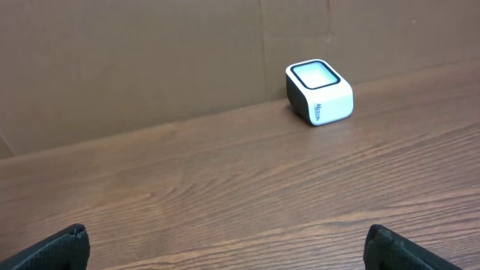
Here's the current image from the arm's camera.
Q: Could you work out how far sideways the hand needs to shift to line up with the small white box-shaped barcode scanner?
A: I'd say 17.3 cm to the right.
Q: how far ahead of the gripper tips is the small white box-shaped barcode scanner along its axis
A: Roughly 39.7 cm ahead of the tips.
